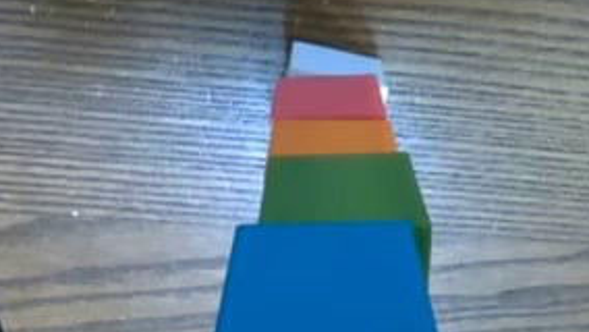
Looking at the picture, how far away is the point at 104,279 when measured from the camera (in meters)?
0.227

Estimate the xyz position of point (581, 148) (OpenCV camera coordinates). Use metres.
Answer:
(0.089, -0.006, 0.205)

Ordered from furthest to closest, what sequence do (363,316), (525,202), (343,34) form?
(525,202) → (343,34) → (363,316)

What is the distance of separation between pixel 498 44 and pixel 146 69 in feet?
0.336

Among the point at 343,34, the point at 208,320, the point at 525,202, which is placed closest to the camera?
the point at 343,34

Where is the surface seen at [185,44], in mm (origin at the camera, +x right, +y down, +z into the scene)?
(-31, -35, 194)

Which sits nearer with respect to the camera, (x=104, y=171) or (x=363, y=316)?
(x=363, y=316)

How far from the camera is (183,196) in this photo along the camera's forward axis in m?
0.214

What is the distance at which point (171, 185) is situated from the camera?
0.213 m

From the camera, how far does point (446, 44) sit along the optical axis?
0.193 meters

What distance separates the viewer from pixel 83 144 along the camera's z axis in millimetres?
208

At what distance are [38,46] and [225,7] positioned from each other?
0.055 m

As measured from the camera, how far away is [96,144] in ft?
0.681

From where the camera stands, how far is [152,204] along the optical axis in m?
0.215

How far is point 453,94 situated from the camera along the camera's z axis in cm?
19.9

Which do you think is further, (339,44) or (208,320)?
(208,320)

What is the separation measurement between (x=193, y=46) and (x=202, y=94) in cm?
1.4

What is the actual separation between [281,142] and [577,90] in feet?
0.357

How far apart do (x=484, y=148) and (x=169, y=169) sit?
97 millimetres

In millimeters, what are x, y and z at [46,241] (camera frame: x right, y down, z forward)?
(-78, 24, 222)

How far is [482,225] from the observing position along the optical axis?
0.216 metres

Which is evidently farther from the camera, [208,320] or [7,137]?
[208,320]
